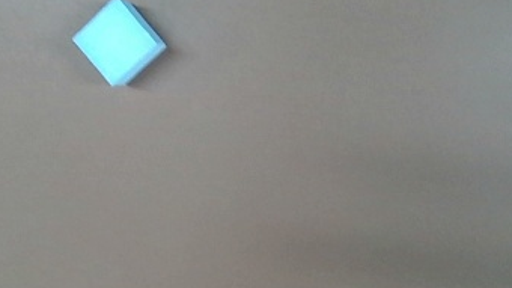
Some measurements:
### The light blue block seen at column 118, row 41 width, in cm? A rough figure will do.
That'd be about 6 cm.

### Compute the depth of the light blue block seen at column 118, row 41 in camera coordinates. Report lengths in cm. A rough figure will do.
Estimated at 56 cm.

